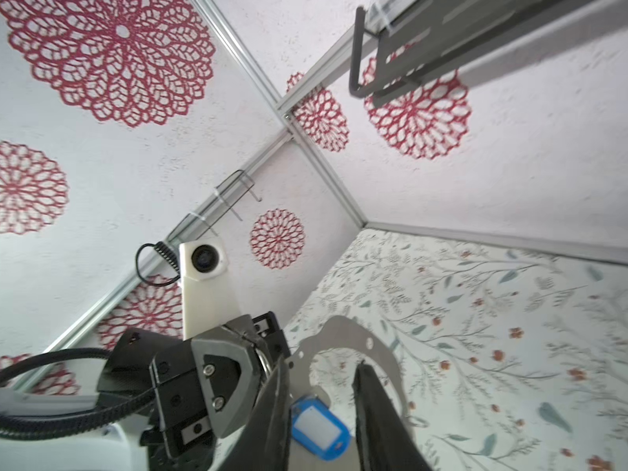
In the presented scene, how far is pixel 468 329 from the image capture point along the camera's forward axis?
16.19 inches

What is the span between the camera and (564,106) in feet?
0.994

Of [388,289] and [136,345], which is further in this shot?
[388,289]

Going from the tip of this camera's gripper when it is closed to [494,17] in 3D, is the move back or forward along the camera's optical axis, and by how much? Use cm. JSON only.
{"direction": "forward", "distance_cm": 11.7}

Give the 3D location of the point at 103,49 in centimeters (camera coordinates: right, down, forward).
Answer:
(-45.5, -37.9, 58.3)

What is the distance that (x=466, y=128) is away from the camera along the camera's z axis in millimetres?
411

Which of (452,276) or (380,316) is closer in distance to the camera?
(452,276)

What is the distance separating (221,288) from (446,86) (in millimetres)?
411

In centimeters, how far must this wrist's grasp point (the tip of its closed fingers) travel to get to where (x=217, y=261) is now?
16.5

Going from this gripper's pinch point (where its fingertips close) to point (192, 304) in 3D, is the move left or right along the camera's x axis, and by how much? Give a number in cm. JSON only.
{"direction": "left", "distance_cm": 10.2}

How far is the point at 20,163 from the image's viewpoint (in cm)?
54.9

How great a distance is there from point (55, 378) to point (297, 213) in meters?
0.664

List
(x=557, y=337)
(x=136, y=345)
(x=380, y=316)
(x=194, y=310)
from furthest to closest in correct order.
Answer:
(x=380, y=316) → (x=557, y=337) → (x=136, y=345) → (x=194, y=310)

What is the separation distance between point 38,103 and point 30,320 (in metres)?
0.420

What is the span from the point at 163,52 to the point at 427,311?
0.794 meters

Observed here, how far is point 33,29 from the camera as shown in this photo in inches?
21.08

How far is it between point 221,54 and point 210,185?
0.317 metres

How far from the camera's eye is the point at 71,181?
1.921ft

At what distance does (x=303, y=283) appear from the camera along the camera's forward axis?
85.4 cm

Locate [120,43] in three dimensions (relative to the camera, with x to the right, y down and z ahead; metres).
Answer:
(-0.428, -0.399, 0.594)

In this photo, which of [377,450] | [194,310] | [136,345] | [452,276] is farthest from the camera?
[452,276]

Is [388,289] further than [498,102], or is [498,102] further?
[388,289]

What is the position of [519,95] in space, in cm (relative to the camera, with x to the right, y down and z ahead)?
(27.0, -17.2, 32.9)

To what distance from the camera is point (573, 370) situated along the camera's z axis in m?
0.299

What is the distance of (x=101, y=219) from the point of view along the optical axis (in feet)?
2.018

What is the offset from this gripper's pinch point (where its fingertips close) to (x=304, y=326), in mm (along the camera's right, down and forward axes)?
(-26, 175, 606)

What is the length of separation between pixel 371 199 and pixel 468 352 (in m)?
0.472
